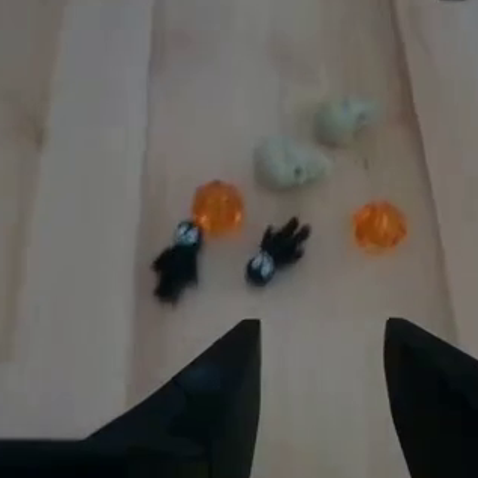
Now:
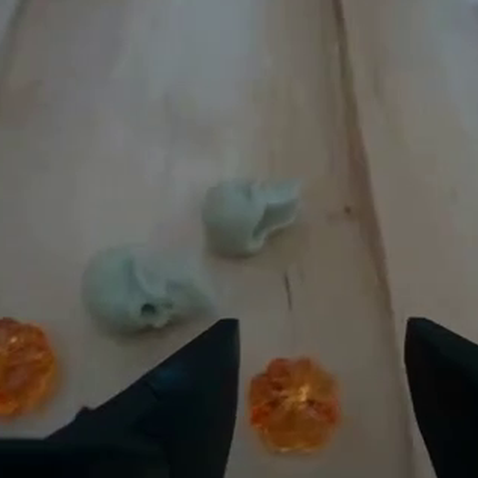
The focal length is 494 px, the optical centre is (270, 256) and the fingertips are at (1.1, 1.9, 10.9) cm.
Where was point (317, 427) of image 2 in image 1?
[393, 236]
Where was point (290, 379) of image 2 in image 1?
[376, 213]
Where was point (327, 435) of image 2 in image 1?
[400, 240]
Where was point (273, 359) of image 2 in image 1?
[366, 202]
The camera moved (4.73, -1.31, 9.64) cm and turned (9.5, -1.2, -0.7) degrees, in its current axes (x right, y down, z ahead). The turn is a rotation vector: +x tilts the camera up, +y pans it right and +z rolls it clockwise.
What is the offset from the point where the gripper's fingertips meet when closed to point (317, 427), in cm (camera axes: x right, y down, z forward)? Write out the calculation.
Same point in image 1: (393, 236)
Lens distortion: small
Corrected for the turn = (393, 236) rotated by (-9.5, 1.2, 0.7) degrees = (405, 320)
Disparity in y = 320 - 427 = -107 px
Pixels from centre = 320 - 256 = 64 px
Depth = (focal length * move down - pixels from centre * move ahead) / disparity = (494 * (-1.31) - 64 * 9.64) / (-107) = (-647.14 - 616.96) / (-107) = -1264.1 / (-107) = 11.8 cm
Right of the camera = (x - centre x) * depth / focal length = (317 - 270) * 11.8 / 494 = 1.1 cm
Down from the camera = (y - centre y) * depth / focal length = (427 - 256) * 11.8 / 494 = 4.1 cm
Offset = (right, down, depth) - fingertips = (1.1, 4.1, 11.8) - (1.1, 1.9, 10.9) = (0.0, 2.2, 0.9) cm
Would closing now pinch that exact spot? no
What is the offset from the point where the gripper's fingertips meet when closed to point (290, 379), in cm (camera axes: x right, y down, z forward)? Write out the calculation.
Same point in image 1: (376, 213)
Lens distortion: small
Corrected for the turn = (376, 213) rotated by (-9.5, 1.2, 0.7) degrees = (387, 296)
Disparity in x = 387 - 290 = 97 px
Pixels from centre = 387 - 270 = 117 px
Depth = (focal length * move right - pixels from centre * move ahead) / disparity = (494 * 4.73 - 117 * 9.64) / 97 = (2336.62 - 1127.88) / 97 = 1208.74 / 97 = 12.5 cm
Right of the camera = (x - centre x) * depth / focal length = (290 - 270) * 12.5 / 494 = 0.5 cm
Down from the camera = (y - centre y) * depth / focal length = (379 - 256) * 12.5 / 494 = 3.1 cm
Offset = (right, down, depth) - fingertips = (0.5, 3.1, 12.5) - (1.1, 1.9, 10.9) = (-0.6, 1.2, 1.6) cm
Would closing now pinch that exact spot? maybe
